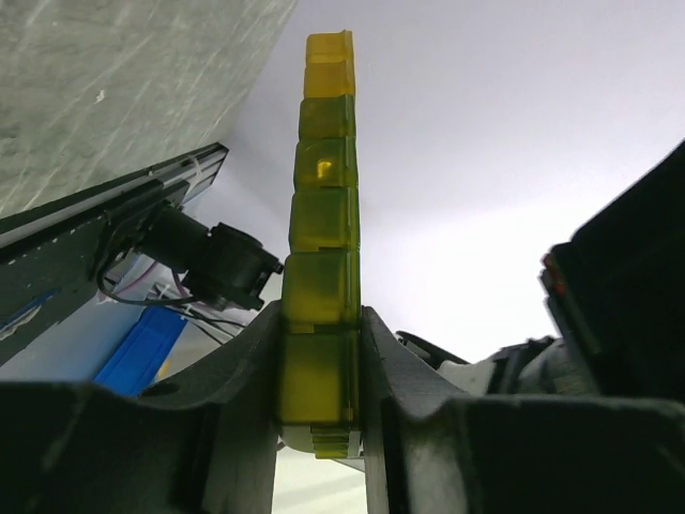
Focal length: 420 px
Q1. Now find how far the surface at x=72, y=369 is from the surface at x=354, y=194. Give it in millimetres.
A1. 560 millimetres.

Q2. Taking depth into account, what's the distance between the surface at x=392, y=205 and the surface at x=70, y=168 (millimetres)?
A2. 569 millimetres.

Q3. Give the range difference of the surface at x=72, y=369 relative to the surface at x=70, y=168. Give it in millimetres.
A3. 286 millimetres.

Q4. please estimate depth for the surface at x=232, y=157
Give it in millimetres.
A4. 726 millimetres.

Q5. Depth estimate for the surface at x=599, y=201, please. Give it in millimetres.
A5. 757 millimetres.

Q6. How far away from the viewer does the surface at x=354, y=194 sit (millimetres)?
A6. 147 millimetres.

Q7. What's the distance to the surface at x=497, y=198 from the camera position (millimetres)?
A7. 753 millimetres.

